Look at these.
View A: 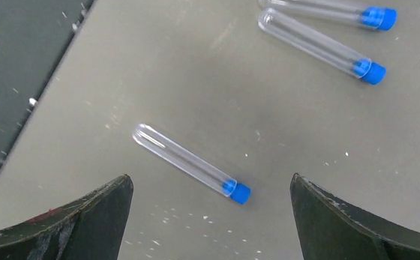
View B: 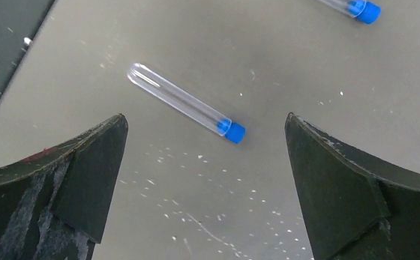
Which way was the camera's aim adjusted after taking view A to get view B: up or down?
down
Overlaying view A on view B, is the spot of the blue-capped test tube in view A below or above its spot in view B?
below
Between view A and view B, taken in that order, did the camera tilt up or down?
down
